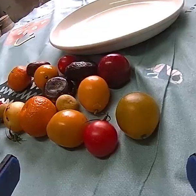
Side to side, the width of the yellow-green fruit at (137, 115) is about 40 millimeters.
